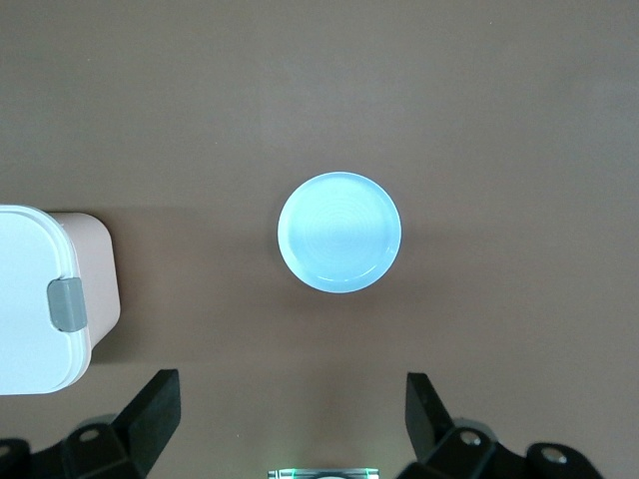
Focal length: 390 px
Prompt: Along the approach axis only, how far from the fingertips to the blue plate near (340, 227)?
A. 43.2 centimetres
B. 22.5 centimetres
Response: A. 43.2 centimetres

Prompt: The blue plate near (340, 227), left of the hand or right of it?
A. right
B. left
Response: A. right

